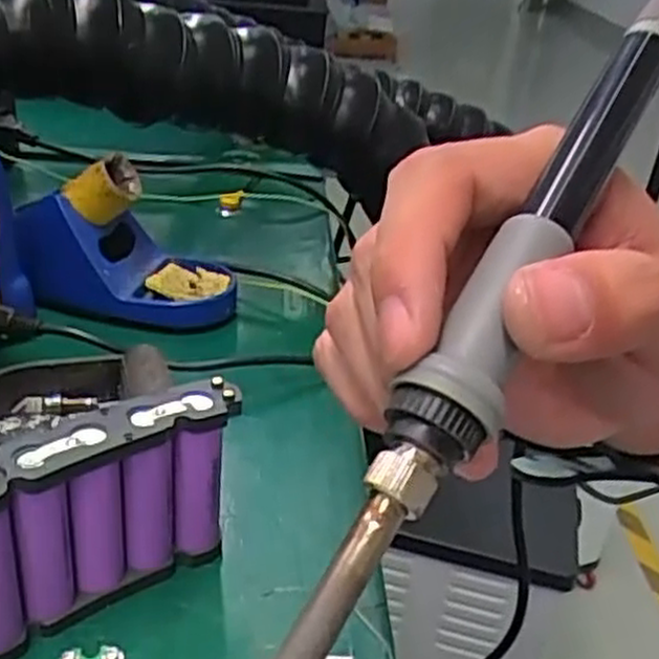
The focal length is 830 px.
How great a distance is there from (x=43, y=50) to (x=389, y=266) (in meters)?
0.395

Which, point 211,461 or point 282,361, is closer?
point 211,461

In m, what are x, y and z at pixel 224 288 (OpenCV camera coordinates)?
(-0.069, -0.027, 0.536)

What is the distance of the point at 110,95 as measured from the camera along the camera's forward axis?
526 mm

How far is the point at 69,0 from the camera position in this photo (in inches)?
19.23

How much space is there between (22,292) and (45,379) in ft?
0.265

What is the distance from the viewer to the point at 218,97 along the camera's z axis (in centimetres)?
55.4

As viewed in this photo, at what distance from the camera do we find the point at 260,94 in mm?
570

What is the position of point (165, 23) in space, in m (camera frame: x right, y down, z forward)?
(-0.107, -0.198, 0.535)

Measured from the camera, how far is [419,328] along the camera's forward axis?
0.162 m

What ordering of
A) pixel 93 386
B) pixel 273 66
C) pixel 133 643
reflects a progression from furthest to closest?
pixel 273 66, pixel 93 386, pixel 133 643

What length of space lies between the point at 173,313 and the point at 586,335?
38.2 cm

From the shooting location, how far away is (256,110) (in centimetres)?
57.1

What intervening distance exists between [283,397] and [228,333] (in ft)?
0.260

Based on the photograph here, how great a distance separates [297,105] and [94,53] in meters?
0.150

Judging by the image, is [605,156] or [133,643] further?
[133,643]

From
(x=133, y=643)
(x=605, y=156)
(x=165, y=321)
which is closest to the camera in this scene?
(x=605, y=156)

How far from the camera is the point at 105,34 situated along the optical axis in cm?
49.1

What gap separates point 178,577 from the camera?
33.2 cm

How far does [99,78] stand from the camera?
50.8 cm

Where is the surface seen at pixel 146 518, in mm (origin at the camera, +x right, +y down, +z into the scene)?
(-70, 72, 312)

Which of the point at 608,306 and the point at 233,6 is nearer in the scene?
the point at 608,306

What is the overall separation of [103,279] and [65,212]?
1.85 inches
